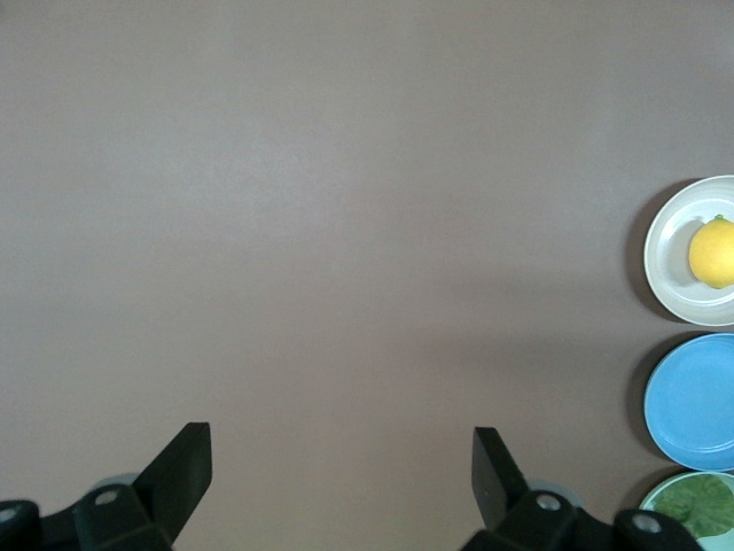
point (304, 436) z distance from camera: 640 mm.
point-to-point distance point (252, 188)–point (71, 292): 301 mm.
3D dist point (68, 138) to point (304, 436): 528 mm.
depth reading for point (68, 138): 603 mm.
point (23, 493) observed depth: 663 mm.
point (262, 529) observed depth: 658 mm.
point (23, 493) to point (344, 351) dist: 532 mm.
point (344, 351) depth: 625 mm.
